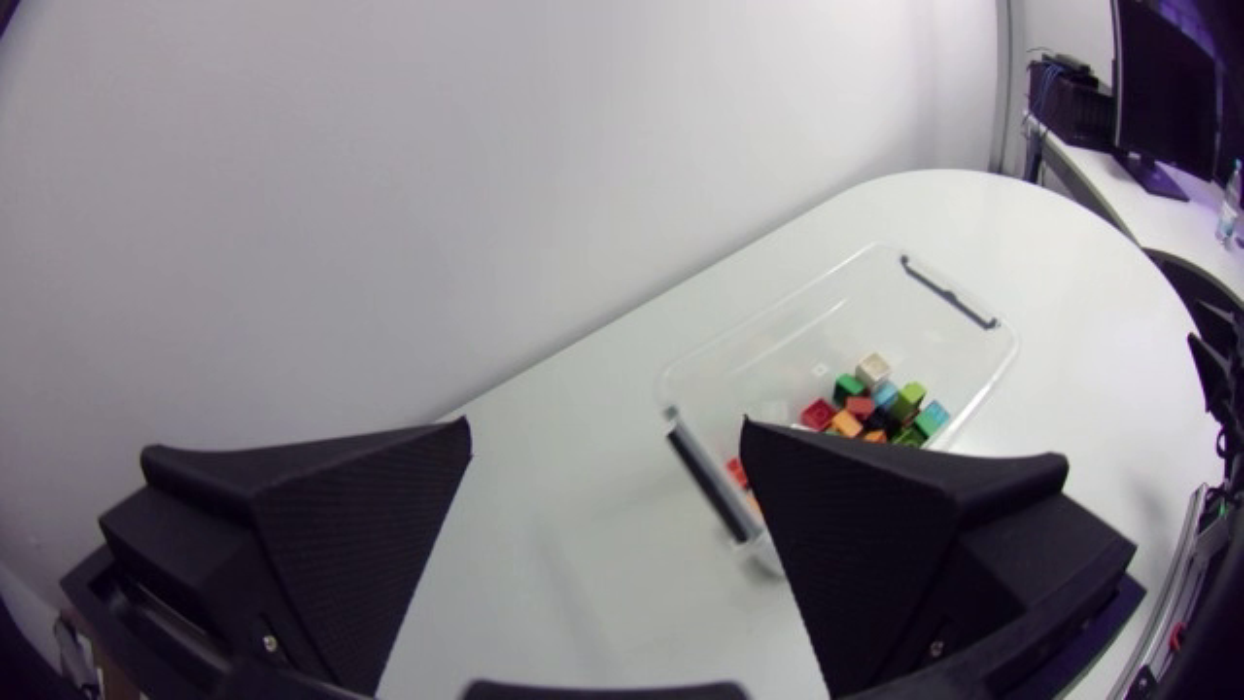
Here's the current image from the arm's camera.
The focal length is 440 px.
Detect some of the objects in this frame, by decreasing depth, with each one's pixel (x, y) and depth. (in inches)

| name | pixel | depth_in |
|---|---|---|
| colored toy block | [819, 413] | 16.8 |
| colored toy block | [846, 385] | 16.7 |
| colored toy block | [873, 370] | 16.2 |
| colored toy block | [844, 422] | 15.5 |
| clear plastic container | [858, 290] | 15.0 |
| colored toy block | [910, 395] | 14.2 |
| colored toy block | [933, 417] | 13.2 |

